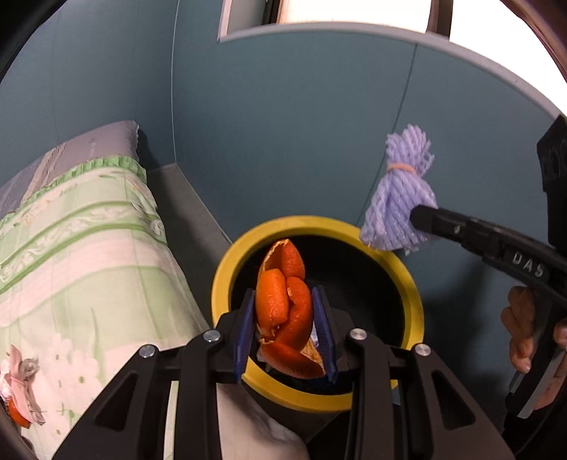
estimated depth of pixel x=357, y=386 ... 2 in
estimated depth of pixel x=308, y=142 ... 16 in
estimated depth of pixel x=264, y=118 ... 19 in
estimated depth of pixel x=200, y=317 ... 11 in
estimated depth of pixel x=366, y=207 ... 14 in
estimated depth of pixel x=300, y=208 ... 20 in
